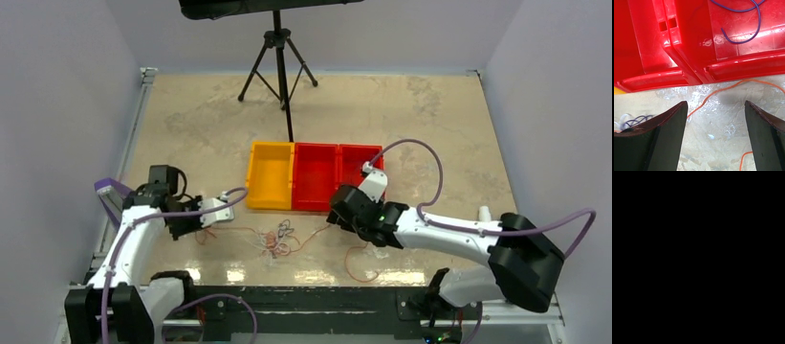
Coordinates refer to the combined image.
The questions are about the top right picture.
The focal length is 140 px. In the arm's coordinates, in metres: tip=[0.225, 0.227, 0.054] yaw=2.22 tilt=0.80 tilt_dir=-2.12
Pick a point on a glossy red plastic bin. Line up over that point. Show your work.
Glossy red plastic bin: pixel (757, 64)
Spot straight below the gripper: (726, 96)
Error right in the picture ≈ 0.041 m
Error up in the picture ≈ 0.042 m
Picture right, in the arm's axes = (cos(yaw), sin(yaw)) = (cos(2.22), sin(2.22)) = (-0.605, 0.797)
Picture up, in the arm's axes = (-sin(yaw), cos(yaw)) = (-0.797, -0.605)
Move = error right · picture right + error up · picture up = 0.041 · (-0.605, 0.797) + 0.042 · (-0.797, -0.605) = (-0.058, 0.007) m
Target = tip + move = (0.225, 0.227) + (-0.058, 0.007) = (0.167, 0.234) m
Distance to move = √((-0.058)² + 0.007²) = 0.058 m
Already lined up (within 0.02 m)? 0.058 ≥ 0.02, so no
